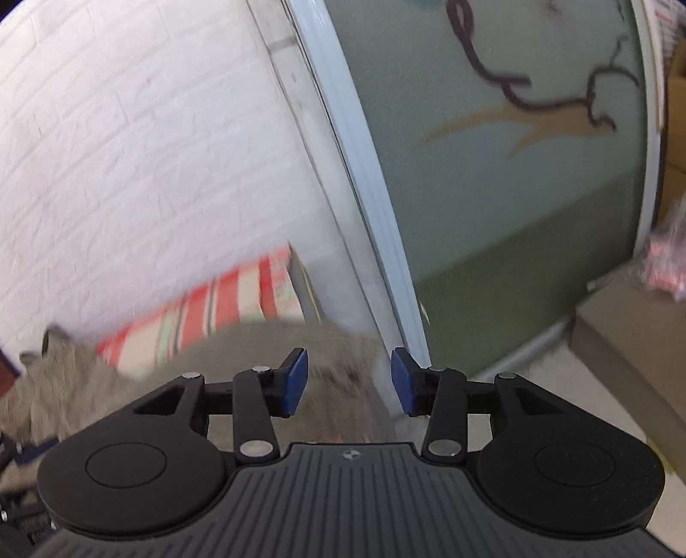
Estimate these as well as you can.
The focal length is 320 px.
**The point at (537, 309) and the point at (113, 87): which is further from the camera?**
point at (537, 309)

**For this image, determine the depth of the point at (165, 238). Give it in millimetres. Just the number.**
382

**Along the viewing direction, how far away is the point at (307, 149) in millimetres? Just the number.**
380

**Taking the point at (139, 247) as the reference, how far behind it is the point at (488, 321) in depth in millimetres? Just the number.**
287

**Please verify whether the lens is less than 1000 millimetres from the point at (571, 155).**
yep

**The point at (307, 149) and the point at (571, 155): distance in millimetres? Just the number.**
521

